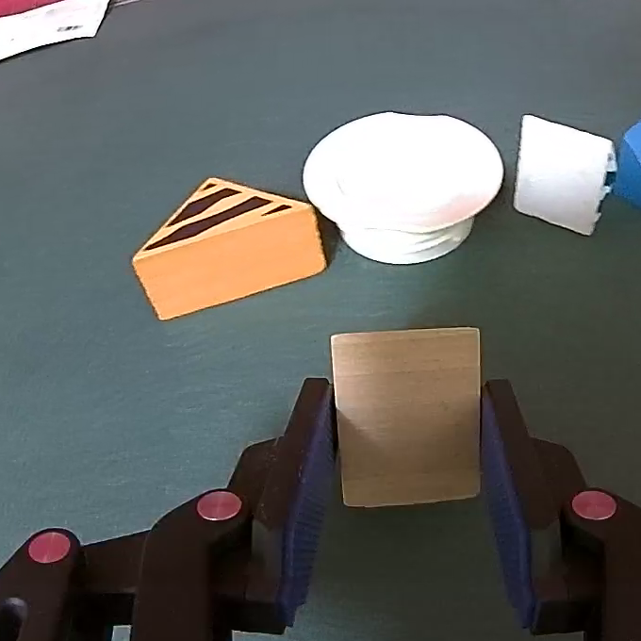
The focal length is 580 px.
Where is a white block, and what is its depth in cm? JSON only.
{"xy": [560, 176], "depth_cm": 18.6}
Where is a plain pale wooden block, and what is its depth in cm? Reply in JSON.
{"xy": [406, 412], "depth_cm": 11.3}
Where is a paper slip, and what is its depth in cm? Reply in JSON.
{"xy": [41, 35], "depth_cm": 37.8}
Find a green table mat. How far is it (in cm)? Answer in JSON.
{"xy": [32, 431], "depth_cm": 14.6}
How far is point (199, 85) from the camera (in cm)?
29.6
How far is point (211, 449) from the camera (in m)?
0.14
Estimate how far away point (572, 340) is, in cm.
16.8
